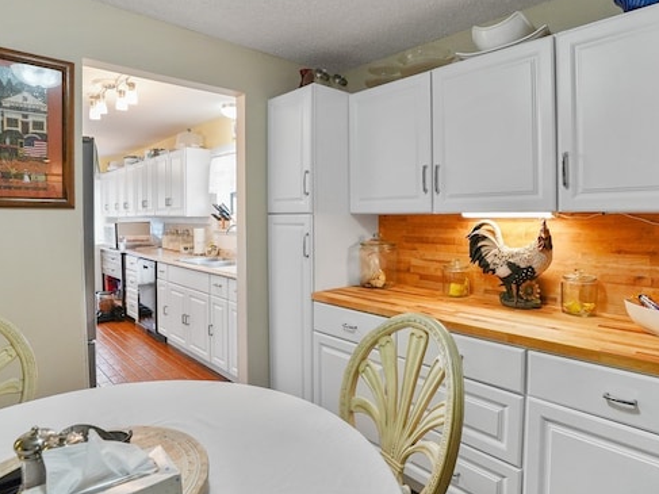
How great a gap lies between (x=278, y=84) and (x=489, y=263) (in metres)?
1.77

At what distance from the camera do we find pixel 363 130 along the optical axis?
245 cm

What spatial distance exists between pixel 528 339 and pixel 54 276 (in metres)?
2.08

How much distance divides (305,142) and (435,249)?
1.02 meters

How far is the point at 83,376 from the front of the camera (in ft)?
6.75

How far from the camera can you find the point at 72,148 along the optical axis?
196 centimetres

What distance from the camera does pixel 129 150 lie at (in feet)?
22.2

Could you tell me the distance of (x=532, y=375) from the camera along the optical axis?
153cm

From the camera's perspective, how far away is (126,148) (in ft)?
21.3

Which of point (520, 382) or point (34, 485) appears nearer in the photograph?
point (34, 485)

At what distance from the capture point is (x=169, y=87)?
3.42m

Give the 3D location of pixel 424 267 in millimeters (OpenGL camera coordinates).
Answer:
(599, -126, -2573)

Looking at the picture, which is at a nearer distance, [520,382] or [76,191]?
[520,382]

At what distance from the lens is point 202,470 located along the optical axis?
86 cm

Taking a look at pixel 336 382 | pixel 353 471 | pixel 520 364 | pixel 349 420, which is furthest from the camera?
pixel 336 382

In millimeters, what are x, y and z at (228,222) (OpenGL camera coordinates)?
(-1103, 270, -4492)

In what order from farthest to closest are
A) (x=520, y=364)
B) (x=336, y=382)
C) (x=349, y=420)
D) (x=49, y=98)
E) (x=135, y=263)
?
(x=135, y=263) → (x=336, y=382) → (x=49, y=98) → (x=520, y=364) → (x=349, y=420)

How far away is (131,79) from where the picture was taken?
3.19 m

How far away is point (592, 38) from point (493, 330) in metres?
1.20

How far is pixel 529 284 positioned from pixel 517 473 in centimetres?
85

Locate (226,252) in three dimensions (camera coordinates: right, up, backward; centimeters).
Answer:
(-112, -5, -452)

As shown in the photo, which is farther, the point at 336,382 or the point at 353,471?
the point at 336,382

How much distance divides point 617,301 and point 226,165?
3.73m
